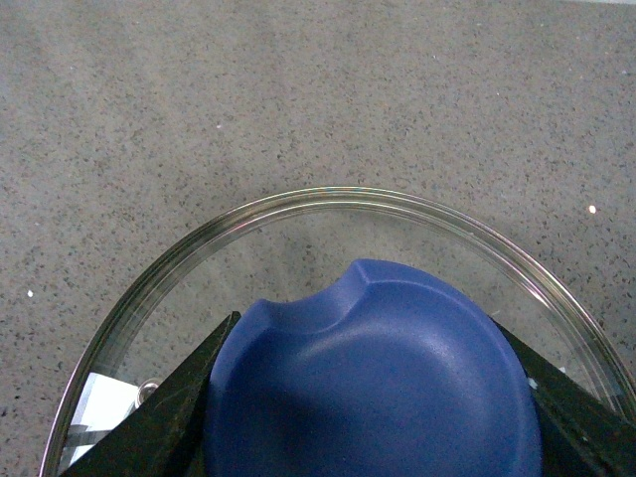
Between the spot at 291,379 and the lid at 329,203, the one more in the foreground is the spot at 291,379.
Looking at the spot at 555,206 and the spot at 267,409, what sits nearer the lens is the spot at 267,409.
Between the spot at 216,292 and the spot at 349,380, the lens is nearest to the spot at 349,380.
The direct distance between the spot at 599,357 and the lid at 329,203 works out to 3.9in.
The photo places the spot at 599,357 at a depth of 4.6in.
In camera coordinates, the spot at 55,175 has a depth of 9.6in.
